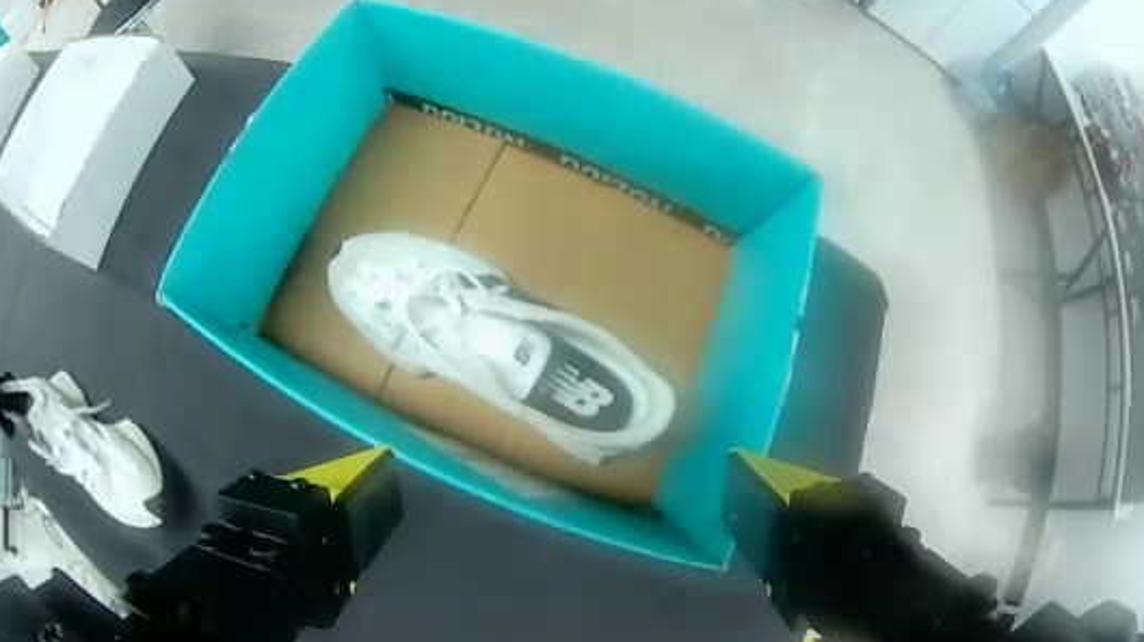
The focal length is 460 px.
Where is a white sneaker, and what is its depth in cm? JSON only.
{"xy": [431, 305], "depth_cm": 30.9}
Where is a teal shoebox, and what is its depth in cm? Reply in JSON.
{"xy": [660, 145], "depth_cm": 35.1}
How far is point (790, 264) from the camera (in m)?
0.303
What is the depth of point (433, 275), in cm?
32.0
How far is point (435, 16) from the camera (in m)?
0.297
